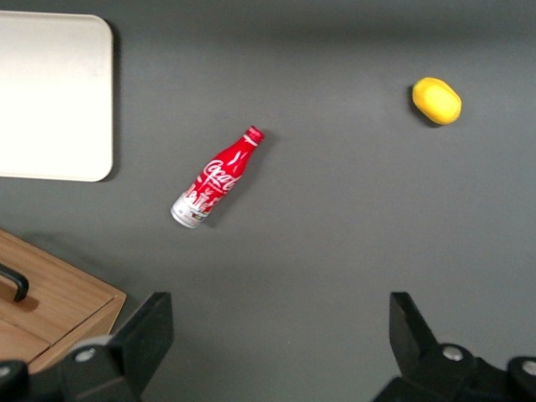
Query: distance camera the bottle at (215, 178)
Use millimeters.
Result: About 568 mm
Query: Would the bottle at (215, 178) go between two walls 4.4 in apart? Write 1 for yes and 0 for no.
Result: 1
